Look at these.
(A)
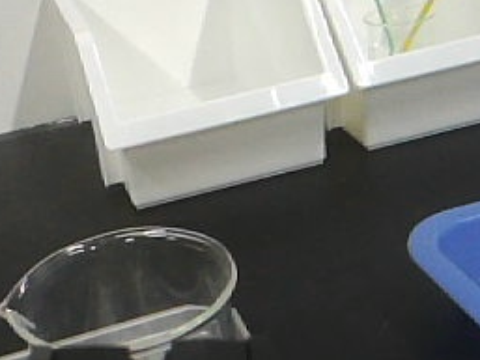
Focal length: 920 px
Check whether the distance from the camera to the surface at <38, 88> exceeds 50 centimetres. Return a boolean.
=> true
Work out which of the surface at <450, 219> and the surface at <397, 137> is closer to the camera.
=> surface at <450, 219>
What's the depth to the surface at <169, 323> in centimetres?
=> 33
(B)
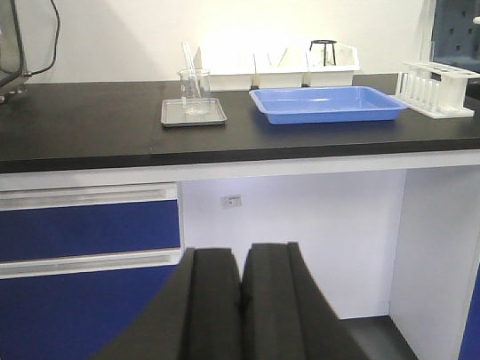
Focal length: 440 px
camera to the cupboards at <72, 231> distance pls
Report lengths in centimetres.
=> 85
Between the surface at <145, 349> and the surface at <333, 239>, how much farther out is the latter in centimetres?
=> 127
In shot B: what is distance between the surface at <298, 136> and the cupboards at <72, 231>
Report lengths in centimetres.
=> 48
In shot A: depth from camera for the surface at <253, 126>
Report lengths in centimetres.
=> 57
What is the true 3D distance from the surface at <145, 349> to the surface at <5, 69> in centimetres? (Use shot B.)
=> 131
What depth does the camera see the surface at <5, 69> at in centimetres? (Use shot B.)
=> 118
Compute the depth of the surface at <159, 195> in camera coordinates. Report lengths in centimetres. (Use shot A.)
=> 58
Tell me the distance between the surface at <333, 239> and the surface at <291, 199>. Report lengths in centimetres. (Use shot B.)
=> 20
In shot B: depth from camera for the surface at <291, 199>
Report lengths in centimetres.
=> 128
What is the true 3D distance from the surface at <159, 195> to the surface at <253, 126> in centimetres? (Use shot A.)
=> 7
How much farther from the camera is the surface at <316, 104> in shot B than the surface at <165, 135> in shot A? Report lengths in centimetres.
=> 59
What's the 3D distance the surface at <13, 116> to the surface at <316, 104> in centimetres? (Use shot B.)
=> 74
